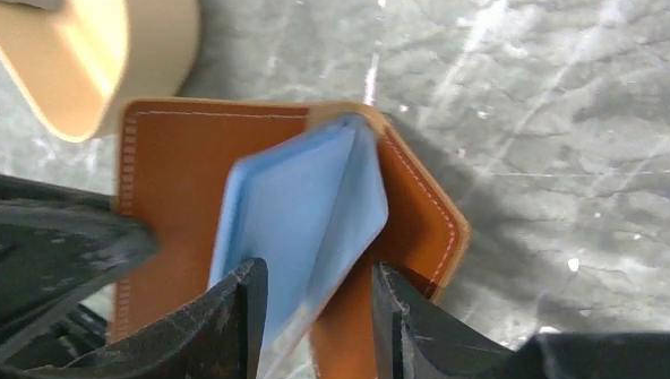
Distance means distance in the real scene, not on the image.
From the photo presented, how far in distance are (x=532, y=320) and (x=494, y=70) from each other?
8.9cm

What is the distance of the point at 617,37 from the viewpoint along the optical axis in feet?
0.456

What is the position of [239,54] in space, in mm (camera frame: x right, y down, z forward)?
(-42, -59, 219)

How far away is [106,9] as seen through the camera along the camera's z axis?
25.8 centimetres

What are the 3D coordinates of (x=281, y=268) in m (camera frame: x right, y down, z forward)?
(-0.016, 0.023, 0.142)

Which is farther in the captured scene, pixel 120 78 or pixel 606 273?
pixel 120 78

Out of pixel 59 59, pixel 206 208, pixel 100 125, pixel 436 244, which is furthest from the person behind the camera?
pixel 59 59

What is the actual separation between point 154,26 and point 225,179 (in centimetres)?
8.8

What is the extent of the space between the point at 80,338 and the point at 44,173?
12.7 cm

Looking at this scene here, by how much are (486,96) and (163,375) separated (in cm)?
13.5

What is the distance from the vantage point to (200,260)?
157 millimetres

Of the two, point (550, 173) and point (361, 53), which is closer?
point (550, 173)

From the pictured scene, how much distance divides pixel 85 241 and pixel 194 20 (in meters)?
0.118

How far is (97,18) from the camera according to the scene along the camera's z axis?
0.264 metres

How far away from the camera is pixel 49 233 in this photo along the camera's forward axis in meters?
0.131

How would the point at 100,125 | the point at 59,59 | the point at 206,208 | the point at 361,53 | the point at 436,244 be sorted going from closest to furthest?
the point at 436,244
the point at 206,208
the point at 361,53
the point at 100,125
the point at 59,59

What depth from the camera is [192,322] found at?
9.4cm

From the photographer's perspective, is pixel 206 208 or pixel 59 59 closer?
pixel 206 208

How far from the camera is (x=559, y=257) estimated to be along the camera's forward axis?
164 millimetres

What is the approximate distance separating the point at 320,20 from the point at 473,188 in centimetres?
8.6

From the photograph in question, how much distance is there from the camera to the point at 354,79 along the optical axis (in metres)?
0.190

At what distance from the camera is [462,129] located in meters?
0.171

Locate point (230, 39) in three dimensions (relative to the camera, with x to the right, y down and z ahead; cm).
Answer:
(-4.6, -6.6, 21.9)
